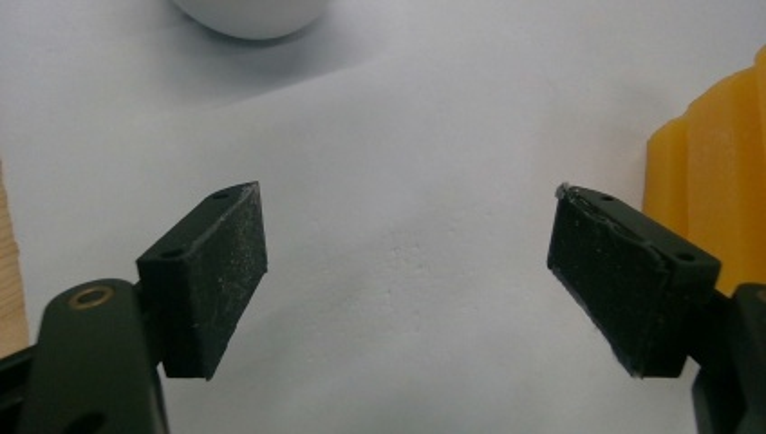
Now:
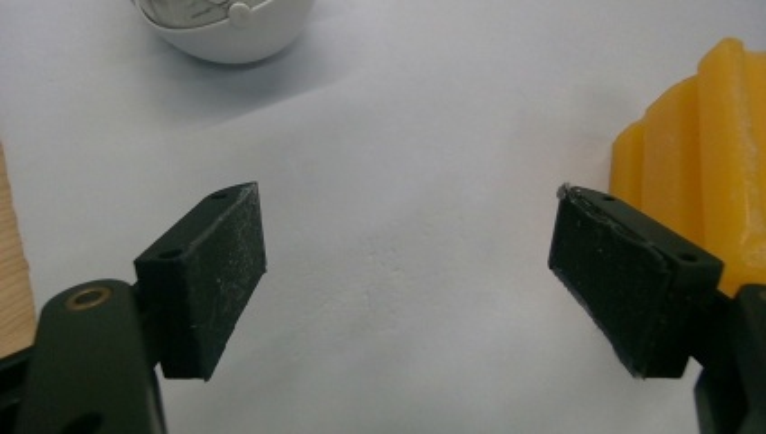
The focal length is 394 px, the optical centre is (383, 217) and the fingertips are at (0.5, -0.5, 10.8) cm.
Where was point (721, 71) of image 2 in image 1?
out of view
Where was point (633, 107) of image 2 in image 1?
[672, 104]
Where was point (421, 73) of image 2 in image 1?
[447, 59]
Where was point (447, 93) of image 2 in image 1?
[473, 81]
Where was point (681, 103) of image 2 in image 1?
[735, 98]
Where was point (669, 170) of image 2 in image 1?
[722, 168]
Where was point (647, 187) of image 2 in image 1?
[694, 186]
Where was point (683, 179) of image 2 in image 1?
[741, 178]
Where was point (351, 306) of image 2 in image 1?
[371, 305]
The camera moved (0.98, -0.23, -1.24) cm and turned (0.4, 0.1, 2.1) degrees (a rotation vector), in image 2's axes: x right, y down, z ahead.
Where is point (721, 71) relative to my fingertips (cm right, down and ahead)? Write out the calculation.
In image 1: out of view, so can't triangulate
Depth by eye ≈ 15.2 cm
Right of the camera ≈ 13.2 cm
Down from the camera ≈ -5.7 cm
Offset = (right, down, depth) - fingertips = (13.2, -5.7, 15.2) - (0.5, -0.5, 10.8) = (12.7, -5.2, 4.4) cm
Between the fingers? no
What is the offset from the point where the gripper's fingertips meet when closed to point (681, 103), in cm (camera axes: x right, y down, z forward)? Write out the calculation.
In image 1: (735, 98)
Lens distortion: small
Corrected for the turn = (735, 98) rotated by (-0.4, -0.1, -2.1) degrees = (728, 88)
Disparity in x = 728 - 681 = 47 px
Pixels from centre = 728 - 383 = 345 px
Depth = (focal length * move right - pixels from centre * move ahead) / disparity = (394 * 0.98 - 345 * (-1.24)) / 47 = (386.12 - (-427.8)) / 47 = 813.92 / 47 = 17.3 cm
Right of the camera ≈ 13.3 cm
Down from the camera ≈ -5.0 cm
Offset = (right, down, depth) - fingertips = (13.3, -5.0, 17.3) - (0.5, -0.5, 10.8) = (12.8, -4.5, 6.5) cm
Between the fingers? no
